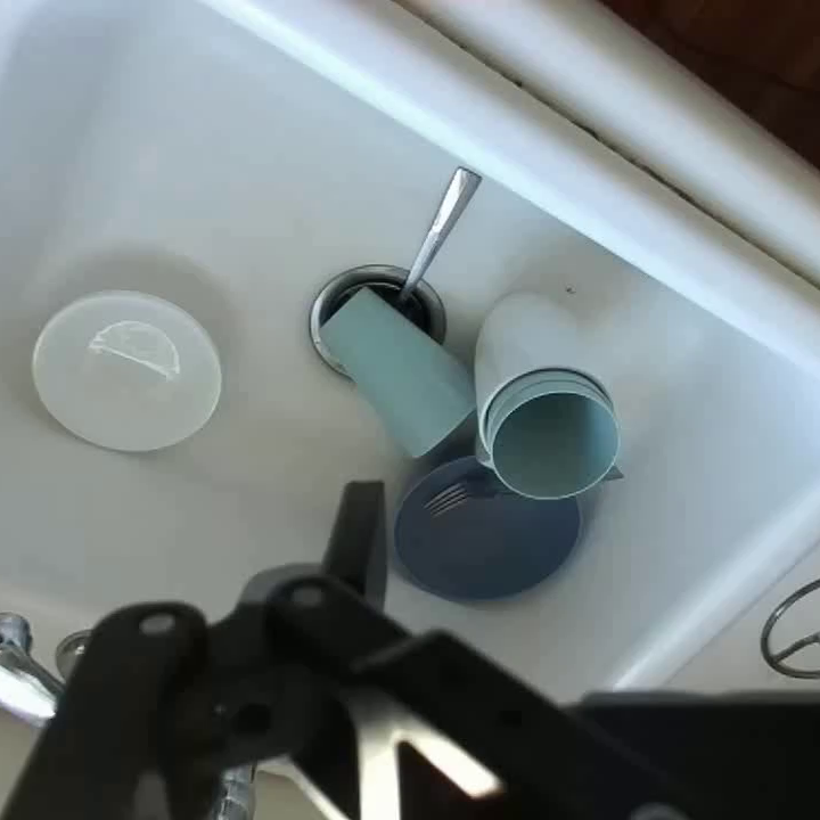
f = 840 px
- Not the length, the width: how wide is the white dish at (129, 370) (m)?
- 0.139 meters
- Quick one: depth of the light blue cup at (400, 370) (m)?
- 0.657 meters
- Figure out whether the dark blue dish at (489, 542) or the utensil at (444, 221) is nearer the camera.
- The utensil
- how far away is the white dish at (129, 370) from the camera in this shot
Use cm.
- 67.0 centimeters
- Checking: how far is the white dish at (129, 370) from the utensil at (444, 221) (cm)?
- 27.9 centimeters
